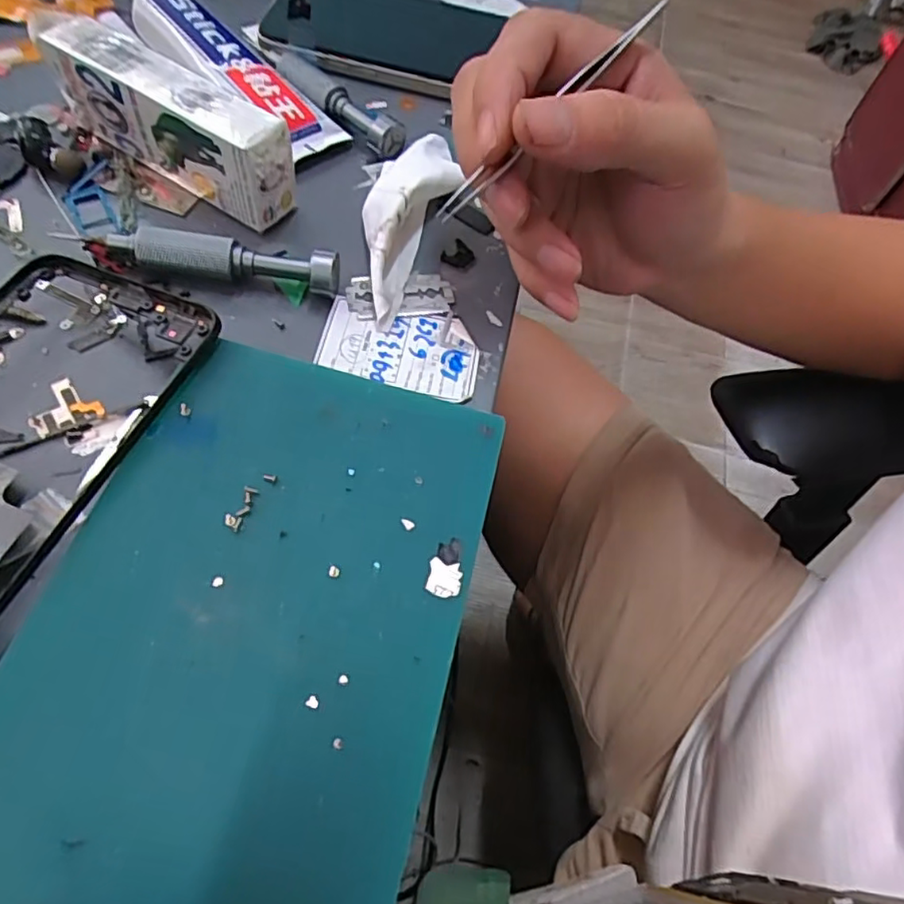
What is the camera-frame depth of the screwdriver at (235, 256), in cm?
23.4
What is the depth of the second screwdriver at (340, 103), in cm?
29.3
